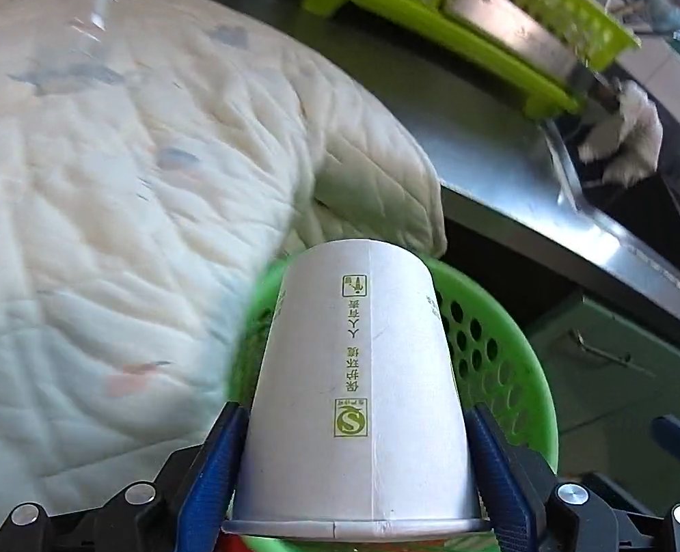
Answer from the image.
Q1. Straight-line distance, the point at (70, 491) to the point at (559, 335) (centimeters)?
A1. 47.9 centimeters

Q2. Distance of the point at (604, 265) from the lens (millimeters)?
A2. 349 millimeters

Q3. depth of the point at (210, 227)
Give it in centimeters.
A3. 19.6 centimeters

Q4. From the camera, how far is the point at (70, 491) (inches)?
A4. 4.4 inches

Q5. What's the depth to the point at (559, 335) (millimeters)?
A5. 438 millimeters

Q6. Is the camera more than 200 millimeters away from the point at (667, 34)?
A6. yes

